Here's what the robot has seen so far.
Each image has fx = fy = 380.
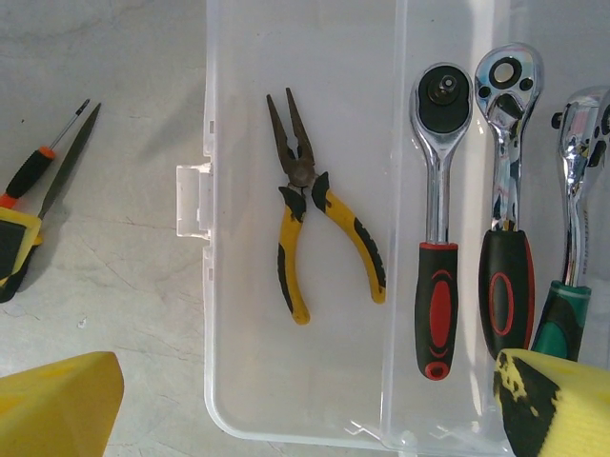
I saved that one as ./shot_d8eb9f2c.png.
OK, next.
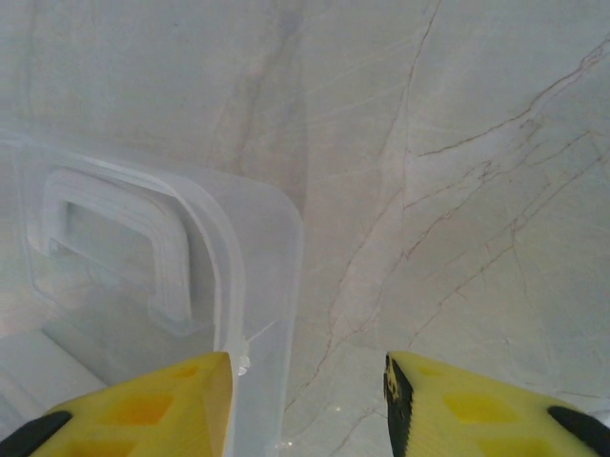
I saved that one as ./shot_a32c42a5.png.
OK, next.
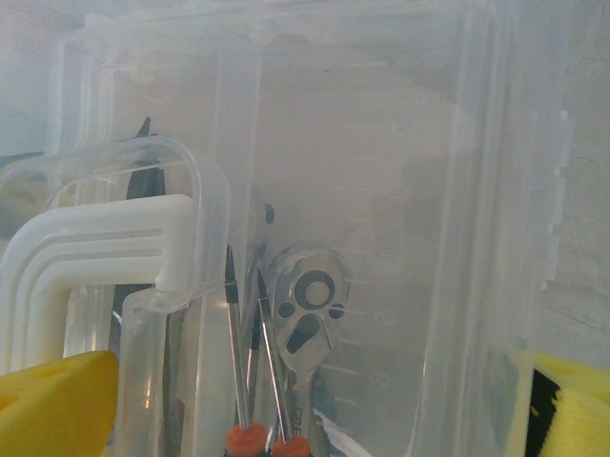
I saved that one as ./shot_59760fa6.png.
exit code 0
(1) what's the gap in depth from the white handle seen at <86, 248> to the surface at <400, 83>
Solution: With the white handle seen at <86, 248> set to zero depth, the surface at <400, 83> sits at 8.8 cm.
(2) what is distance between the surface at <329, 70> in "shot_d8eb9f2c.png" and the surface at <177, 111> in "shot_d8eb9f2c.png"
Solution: The actual distance between the surface at <329, 70> in "shot_d8eb9f2c.png" and the surface at <177, 111> in "shot_d8eb9f2c.png" is close to 11.4 cm.
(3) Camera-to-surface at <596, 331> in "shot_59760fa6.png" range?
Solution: The range from the camera to the surface at <596, 331> in "shot_59760fa6.png" is 15.4 cm.
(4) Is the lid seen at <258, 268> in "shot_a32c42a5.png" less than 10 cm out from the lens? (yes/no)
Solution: no
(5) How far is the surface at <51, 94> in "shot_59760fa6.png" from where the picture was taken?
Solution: The camera is separated from the surface at <51, 94> in "shot_59760fa6.png" by 25.6 cm.
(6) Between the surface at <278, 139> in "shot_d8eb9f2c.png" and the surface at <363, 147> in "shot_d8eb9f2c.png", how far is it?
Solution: A string stretched from the surface at <363, 147> in "shot_d8eb9f2c.png" to the surface at <278, 139> in "shot_d8eb9f2c.png" would measure 5.9 cm.
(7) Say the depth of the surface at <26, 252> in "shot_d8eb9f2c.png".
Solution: From the look of it, the surface at <26, 252> in "shot_d8eb9f2c.png" is 23.9 cm from the camera.
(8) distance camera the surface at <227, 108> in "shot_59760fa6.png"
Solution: Along the camera's viewing axis, the surface at <227, 108> in "shot_59760fa6.png" is 21.3 cm out.
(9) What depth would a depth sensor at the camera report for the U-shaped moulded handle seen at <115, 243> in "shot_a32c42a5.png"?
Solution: The U-shaped moulded handle seen at <115, 243> in "shot_a32c42a5.png" appears at a camera distance of 21.2 cm.
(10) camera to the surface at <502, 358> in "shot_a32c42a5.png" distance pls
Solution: The camera's distance to the surface at <502, 358> in "shot_a32c42a5.png" comes out to 11.1 cm.
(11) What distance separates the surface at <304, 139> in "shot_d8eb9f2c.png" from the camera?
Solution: The camera sees the surface at <304, 139> in "shot_d8eb9f2c.png" at a depth of 25.9 cm.
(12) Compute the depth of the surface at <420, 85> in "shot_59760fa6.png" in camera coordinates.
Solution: The range from the camera to the surface at <420, 85> in "shot_59760fa6.png" is 17.5 cm.
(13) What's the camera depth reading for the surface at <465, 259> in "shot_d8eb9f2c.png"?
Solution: The estimated depth of the surface at <465, 259> in "shot_d8eb9f2c.png" from the camera is 25.6 cm.
